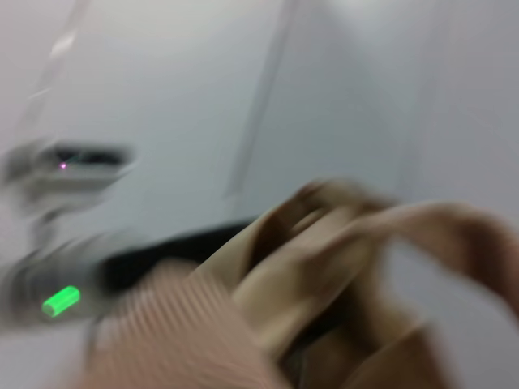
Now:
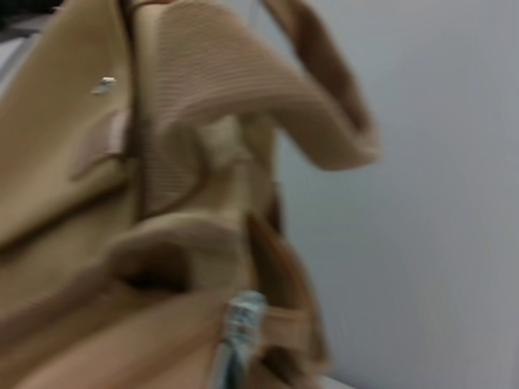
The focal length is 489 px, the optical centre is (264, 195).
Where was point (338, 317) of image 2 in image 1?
out of view
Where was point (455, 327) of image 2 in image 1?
out of view
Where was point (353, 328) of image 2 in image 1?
out of view
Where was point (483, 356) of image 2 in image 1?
out of view
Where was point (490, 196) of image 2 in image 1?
out of view
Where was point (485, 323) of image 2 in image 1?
out of view
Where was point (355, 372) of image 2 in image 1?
out of view
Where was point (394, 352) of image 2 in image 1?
out of view
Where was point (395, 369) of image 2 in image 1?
out of view
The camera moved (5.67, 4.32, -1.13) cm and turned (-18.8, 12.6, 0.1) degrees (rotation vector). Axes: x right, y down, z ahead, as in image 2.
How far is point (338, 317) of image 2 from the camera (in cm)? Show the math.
Same point in image 1: out of view, so can't triangulate
Depth ≈ 60.2 cm
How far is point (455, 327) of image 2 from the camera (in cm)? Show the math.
Same point in image 1: out of view, so can't triangulate
Depth ≈ 52.8 cm
